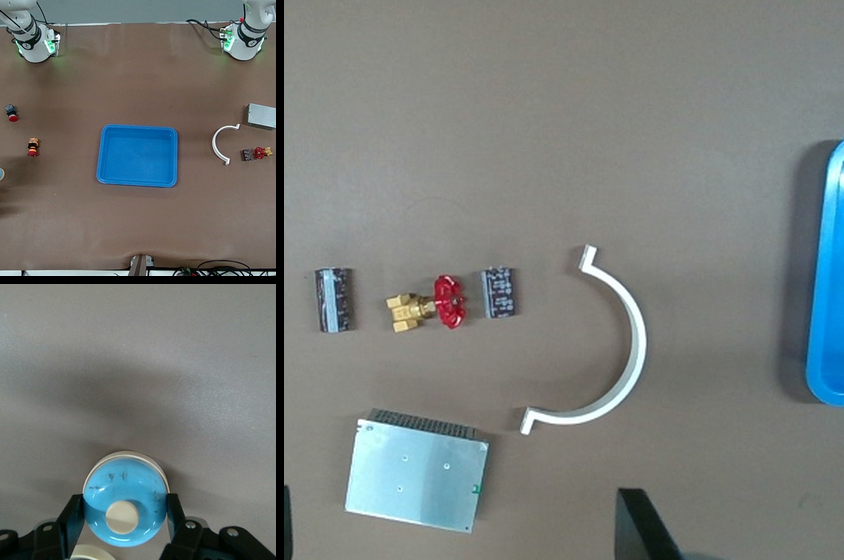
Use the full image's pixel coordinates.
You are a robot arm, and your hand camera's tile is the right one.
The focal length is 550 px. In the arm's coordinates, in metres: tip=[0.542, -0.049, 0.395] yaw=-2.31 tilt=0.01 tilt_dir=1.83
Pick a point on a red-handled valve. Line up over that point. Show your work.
Red-handled valve: pixel (426, 306)
Where the gripper would land: (480, 332)
Gap right in the image ≈ -0.051 m
Gap up in the image ≈ 0.031 m
Image right, in the arm's axes = (cos(yaw), sin(yaw)) = (cos(-2.31), sin(-2.31)) = (-0.674, -0.739)
Image up, in the arm's axes = (-sin(yaw), cos(yaw)) = (0.739, -0.674)
Move = gap right × image right + gap up × image up = -0.051 × (-0.674, -0.739) + 0.031 × (0.739, -0.674) = (0.057, 0.017) m
Target = tip + move = (0.542, -0.049) + (0.057, 0.017) = (0.599, -0.032) m
Length of the move = √(0.057² + 0.017²) = 0.059 m
Lined up already (within 0.02 m)? 0.059 ≥ 0.02, so no
